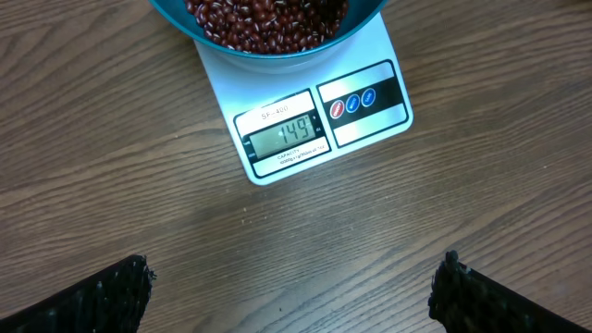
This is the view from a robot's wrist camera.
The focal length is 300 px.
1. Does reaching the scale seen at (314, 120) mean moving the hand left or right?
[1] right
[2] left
[1] right
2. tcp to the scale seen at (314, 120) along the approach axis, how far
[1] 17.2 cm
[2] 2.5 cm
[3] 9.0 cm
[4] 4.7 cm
[1] 17.2 cm
